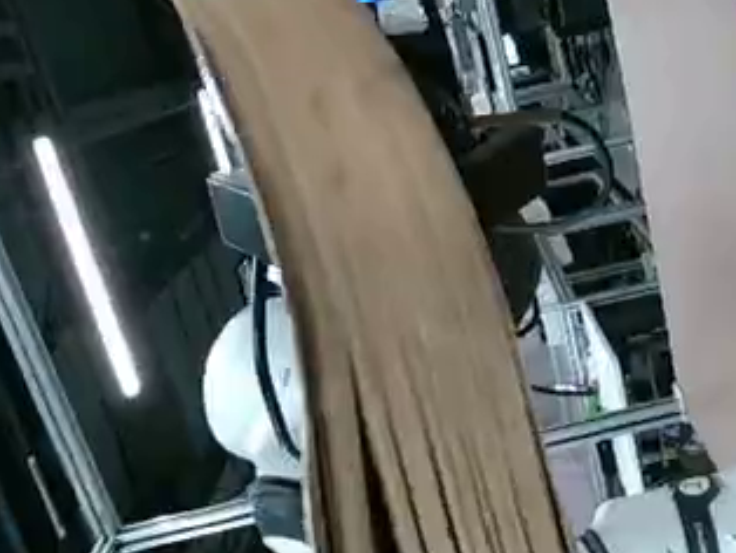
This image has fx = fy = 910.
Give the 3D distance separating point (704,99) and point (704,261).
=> approximately 27.6 cm
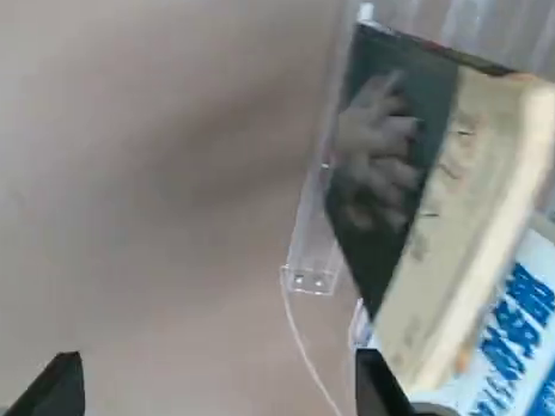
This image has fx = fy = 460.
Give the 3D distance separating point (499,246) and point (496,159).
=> approximately 3.7 cm
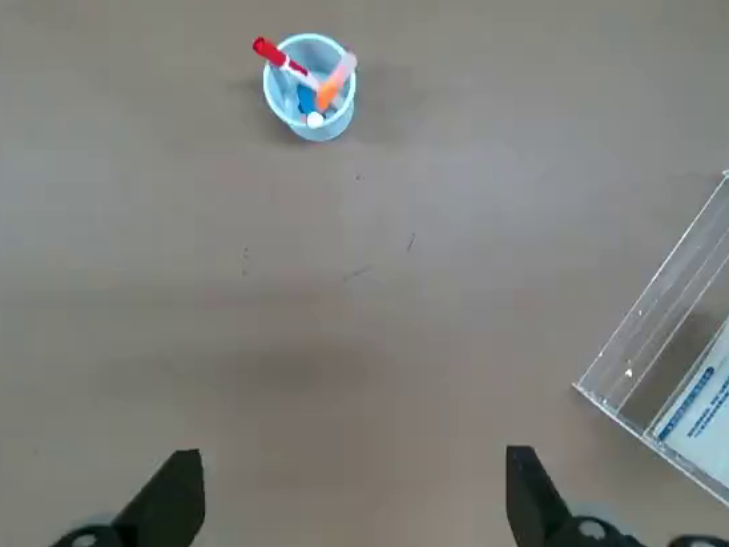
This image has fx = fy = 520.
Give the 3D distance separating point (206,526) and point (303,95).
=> approximately 53.0 cm
